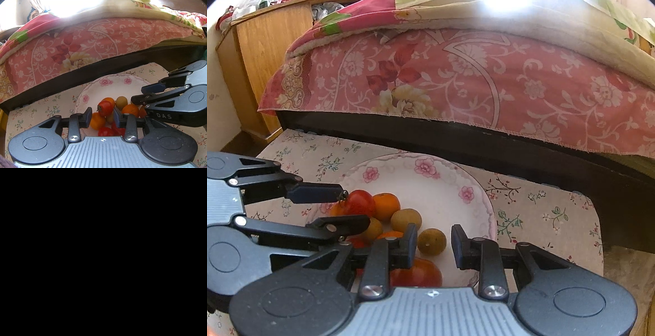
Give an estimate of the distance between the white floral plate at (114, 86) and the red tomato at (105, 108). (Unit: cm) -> 9.4 centimetres.
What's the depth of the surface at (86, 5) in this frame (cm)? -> 18.9 centimetres.
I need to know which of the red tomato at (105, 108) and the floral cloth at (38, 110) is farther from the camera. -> The floral cloth.
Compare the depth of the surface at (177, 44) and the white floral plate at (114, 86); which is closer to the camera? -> The white floral plate at (114, 86).
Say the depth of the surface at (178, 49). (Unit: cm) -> 34.6 centimetres.
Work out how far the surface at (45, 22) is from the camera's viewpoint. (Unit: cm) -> 16.4 centimetres.
